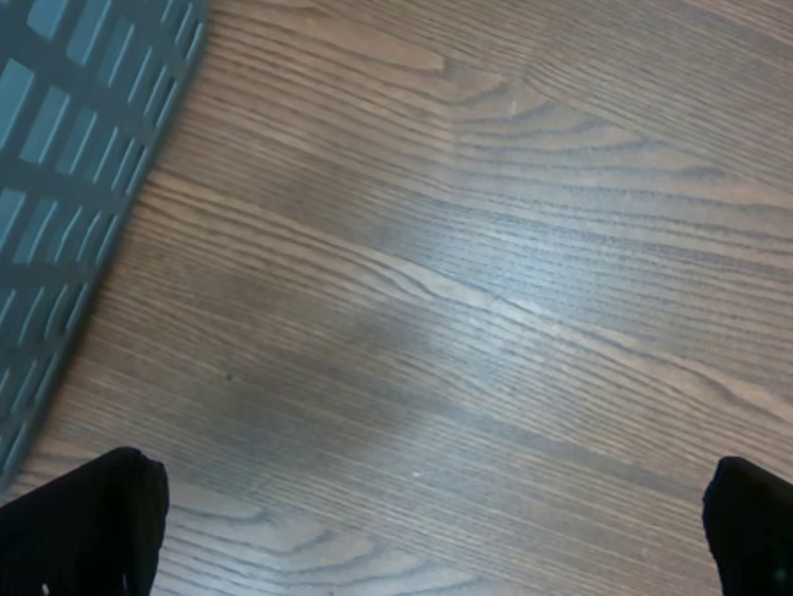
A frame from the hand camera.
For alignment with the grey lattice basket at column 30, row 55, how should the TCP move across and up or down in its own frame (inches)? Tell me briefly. You'd move 4.6 inches left and 2.3 inches up.
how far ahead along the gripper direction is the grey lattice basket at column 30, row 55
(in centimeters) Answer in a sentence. The along-axis distance from the fingertips to the grey lattice basket at column 30, row 55 works out to 10.8 centimeters.
